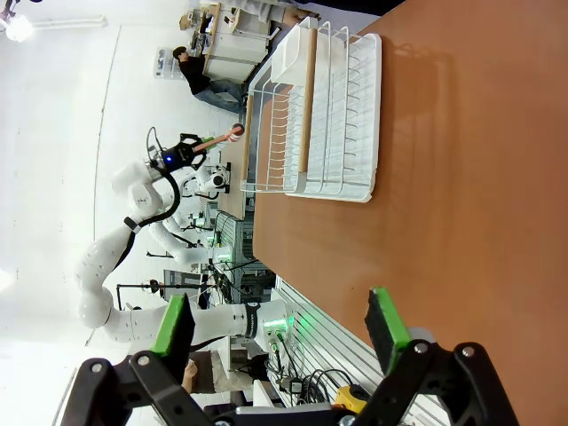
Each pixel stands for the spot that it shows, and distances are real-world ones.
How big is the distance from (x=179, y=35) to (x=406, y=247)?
4228mm

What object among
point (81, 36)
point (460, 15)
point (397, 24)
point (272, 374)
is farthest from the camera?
point (81, 36)

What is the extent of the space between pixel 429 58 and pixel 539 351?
16.63 inches

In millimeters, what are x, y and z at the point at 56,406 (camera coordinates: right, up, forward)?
(-2590, -2119, 2521)

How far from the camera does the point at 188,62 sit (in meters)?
3.363

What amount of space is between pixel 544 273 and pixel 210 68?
4.179 metres

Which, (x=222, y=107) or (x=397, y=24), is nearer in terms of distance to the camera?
(x=397, y=24)

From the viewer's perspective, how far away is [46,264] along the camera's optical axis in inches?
130.89

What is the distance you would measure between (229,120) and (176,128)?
27.80 inches

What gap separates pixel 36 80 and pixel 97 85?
3.007 ft

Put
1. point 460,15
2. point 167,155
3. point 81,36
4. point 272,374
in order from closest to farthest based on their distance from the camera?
1. point 460,15
2. point 167,155
3. point 272,374
4. point 81,36

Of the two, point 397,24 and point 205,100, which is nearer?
point 397,24

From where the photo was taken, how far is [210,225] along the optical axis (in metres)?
3.217

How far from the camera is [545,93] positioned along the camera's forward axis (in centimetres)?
24.0

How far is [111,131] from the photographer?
3.460 m

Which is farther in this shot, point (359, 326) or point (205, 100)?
point (205, 100)

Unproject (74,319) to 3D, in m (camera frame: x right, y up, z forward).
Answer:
(-2.832, -1.342, 3.529)

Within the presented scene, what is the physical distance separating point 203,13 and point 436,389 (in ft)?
13.449

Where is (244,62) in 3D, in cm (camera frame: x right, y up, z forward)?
(-49.3, 192.6, 361.4)

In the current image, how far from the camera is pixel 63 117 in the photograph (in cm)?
318.6

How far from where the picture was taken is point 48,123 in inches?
122.77

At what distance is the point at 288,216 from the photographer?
3.130ft

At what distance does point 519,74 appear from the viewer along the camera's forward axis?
269 mm
